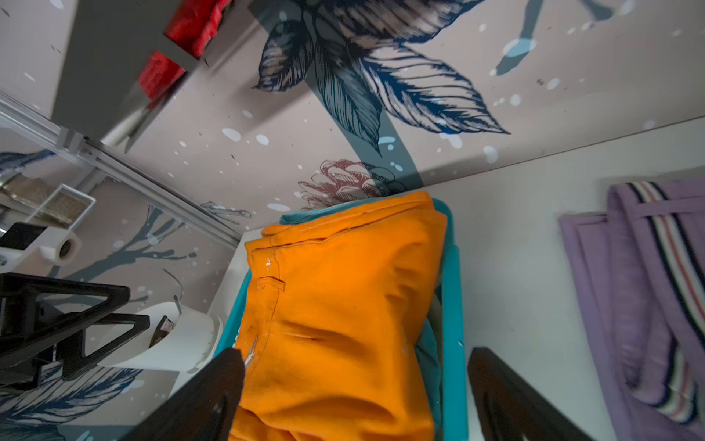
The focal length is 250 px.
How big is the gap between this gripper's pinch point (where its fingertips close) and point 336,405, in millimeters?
134

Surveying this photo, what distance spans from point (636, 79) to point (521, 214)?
17.1 cm

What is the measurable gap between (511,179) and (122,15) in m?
0.427

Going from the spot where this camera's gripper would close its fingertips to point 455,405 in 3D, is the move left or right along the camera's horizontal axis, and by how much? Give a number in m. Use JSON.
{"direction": "right", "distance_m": 0.077}

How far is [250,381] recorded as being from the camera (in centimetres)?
26.6

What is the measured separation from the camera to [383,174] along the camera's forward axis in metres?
0.463

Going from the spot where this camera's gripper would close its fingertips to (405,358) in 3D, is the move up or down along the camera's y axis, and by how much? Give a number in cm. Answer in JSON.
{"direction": "down", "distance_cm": 4.8}

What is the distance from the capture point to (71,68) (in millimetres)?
189

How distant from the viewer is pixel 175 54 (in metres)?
0.165

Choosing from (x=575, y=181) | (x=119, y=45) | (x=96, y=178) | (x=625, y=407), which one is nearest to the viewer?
(x=119, y=45)

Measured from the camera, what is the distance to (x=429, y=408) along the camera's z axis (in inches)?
6.88

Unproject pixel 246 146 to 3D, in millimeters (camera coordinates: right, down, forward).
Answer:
(-210, -133, 491)

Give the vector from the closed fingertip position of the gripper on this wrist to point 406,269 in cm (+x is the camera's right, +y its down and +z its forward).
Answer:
(4.8, -0.8, 12.6)

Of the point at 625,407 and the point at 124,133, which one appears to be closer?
the point at 625,407

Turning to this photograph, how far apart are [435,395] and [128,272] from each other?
71.6cm

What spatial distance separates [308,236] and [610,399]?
306 millimetres

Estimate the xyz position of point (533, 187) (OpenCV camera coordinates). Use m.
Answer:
(0.244, -0.039, 0.334)

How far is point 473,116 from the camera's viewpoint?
34.6 centimetres

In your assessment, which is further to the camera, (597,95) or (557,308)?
(597,95)

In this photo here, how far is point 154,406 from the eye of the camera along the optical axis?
0.596 meters

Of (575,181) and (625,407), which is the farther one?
(575,181)

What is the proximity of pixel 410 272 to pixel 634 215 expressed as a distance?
0.223 metres

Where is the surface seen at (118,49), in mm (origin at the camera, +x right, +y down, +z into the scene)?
(-160, -108, 168)

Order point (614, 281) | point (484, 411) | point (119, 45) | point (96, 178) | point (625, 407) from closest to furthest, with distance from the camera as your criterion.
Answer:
point (484, 411) < point (119, 45) < point (625, 407) < point (614, 281) < point (96, 178)

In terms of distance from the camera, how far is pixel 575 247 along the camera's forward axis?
0.879ft

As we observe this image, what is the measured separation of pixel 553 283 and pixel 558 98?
210mm

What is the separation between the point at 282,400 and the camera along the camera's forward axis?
0.229 m
